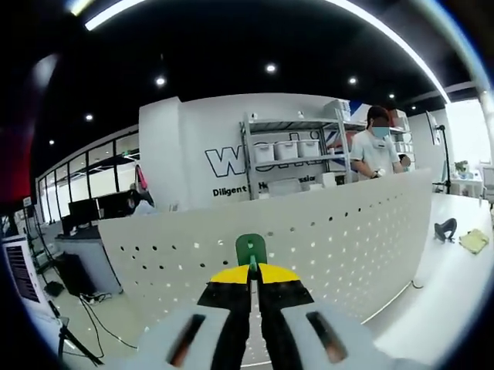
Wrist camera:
To put the green hook at (x=251, y=250) where the person at (x=372, y=150) is, should it go right or left in the photo?

right

Across the image, toward the green hook at (x=251, y=250), which way does the white perforated mounting plate at (x=340, y=238) need to go? Left or right?

left

Which way must the person at (x=372, y=150) move to reach the shelf rack at (x=289, y=158), left or right?

left

For the person at (x=372, y=150) to reach the white perforated mounting plate at (x=340, y=238), which vertical direction in the image does it need to move?

down

Based on the image, is the green hook at (x=251, y=250) less than 0.4 inches across? Write 1 for yes and 0 for no.

0

